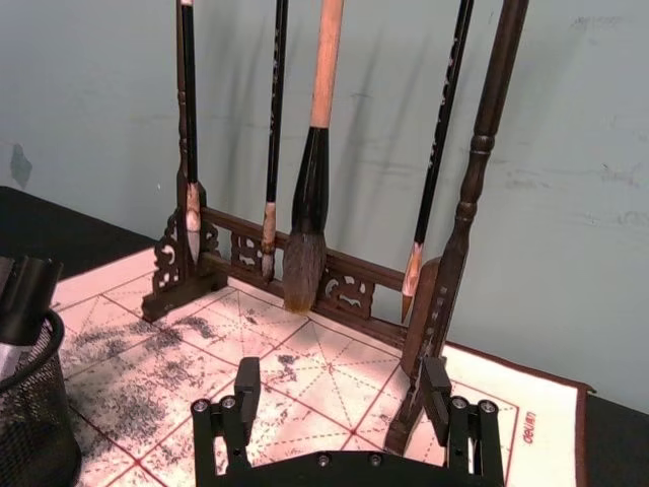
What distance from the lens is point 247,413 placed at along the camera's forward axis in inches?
5.64

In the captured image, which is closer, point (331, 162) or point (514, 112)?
point (514, 112)

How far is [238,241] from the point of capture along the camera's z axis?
0.368m

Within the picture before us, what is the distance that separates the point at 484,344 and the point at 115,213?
53.5cm

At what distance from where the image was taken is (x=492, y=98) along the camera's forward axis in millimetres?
220

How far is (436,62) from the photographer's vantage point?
1.135ft

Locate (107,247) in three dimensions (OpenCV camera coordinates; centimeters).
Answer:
(-28.5, 0.3, 51.8)

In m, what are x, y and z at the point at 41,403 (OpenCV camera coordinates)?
(-0.141, 0.079, 0.196)

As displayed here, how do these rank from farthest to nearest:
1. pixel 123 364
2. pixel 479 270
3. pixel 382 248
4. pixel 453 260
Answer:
pixel 382 248, pixel 479 270, pixel 123 364, pixel 453 260

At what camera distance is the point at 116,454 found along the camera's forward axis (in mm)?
250

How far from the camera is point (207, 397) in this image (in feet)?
0.982

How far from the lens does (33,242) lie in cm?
50.7

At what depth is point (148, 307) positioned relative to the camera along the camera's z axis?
0.377 meters

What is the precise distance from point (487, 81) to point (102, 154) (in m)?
0.546

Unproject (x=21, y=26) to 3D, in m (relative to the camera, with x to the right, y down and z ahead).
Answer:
(-0.440, -0.316, 0.573)

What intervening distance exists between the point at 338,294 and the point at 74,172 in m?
0.522

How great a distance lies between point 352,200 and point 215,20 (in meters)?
0.255

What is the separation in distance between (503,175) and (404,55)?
0.455 ft

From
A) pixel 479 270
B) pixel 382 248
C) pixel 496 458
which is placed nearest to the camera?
pixel 496 458

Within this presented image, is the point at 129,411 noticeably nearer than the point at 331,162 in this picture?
Yes

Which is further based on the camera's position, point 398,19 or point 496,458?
point 398,19

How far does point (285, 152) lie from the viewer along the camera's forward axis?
450mm

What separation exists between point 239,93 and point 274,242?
0.723ft
